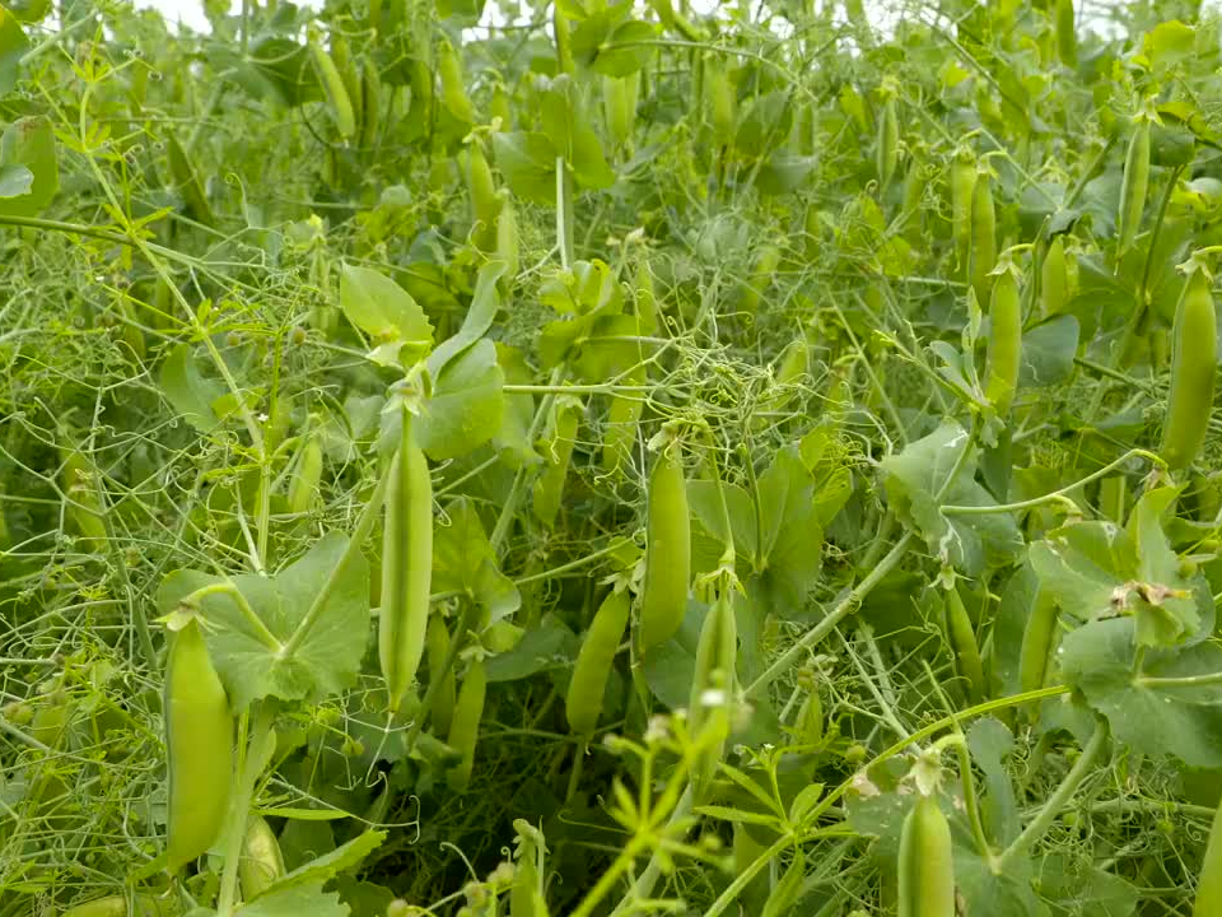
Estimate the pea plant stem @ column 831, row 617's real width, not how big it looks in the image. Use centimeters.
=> Approximately 0.5 centimetres.
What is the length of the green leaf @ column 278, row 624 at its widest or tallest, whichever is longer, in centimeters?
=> Approximately 5.3 centimetres.
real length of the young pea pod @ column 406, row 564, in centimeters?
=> Approximately 7.2 centimetres.
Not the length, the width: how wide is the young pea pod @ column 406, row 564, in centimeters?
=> Approximately 1.2 centimetres.
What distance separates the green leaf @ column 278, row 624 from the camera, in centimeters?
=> Approximately 56.0 centimetres.
